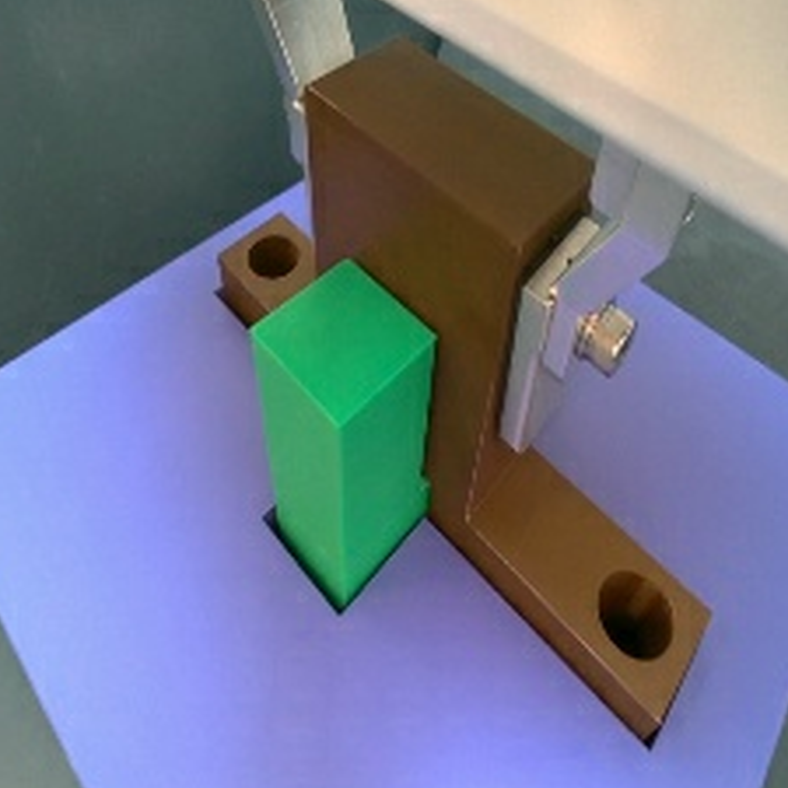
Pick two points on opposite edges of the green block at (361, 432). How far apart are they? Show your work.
True span ≈ 4.1 cm
Edges: (267, 446), (426, 423)
Span in the image = sqrt((426 - 267)^2 + (446 - 423)^2) = 161 px
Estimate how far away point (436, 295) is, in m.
0.120
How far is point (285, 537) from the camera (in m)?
0.163
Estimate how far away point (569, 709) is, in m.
0.138
